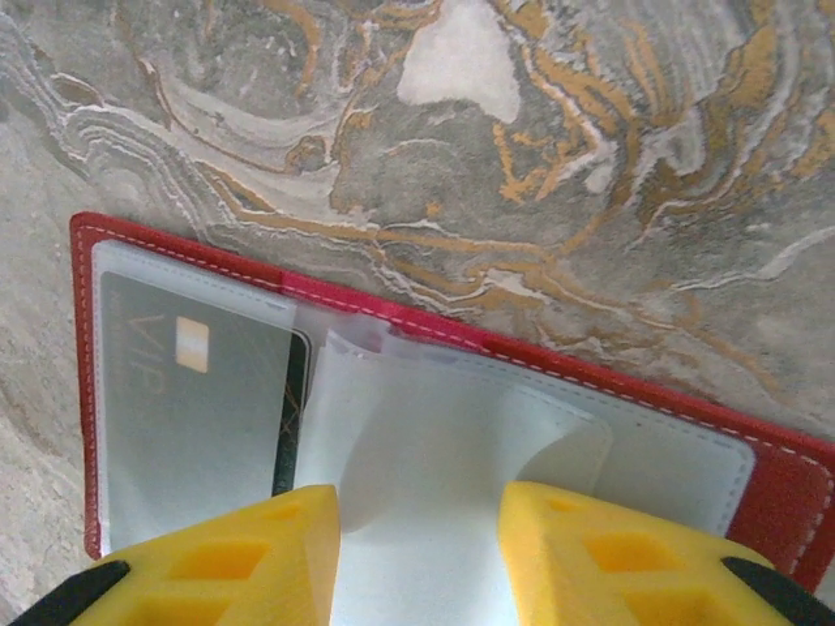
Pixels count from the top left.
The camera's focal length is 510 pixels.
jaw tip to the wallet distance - 0.02m
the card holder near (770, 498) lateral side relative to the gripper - right
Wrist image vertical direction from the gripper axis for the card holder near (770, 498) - up
